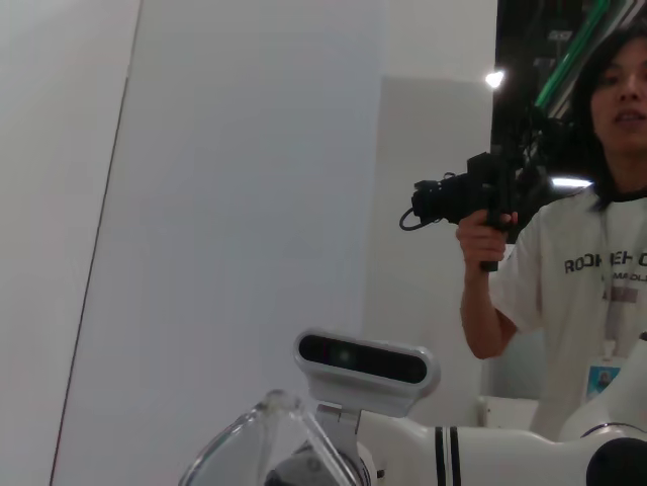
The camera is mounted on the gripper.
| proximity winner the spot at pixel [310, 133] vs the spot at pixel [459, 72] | the spot at pixel [310, 133] |
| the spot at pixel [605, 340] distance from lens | 105 centimeters |
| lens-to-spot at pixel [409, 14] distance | 223 centimeters |
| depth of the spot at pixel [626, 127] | 103 centimeters |
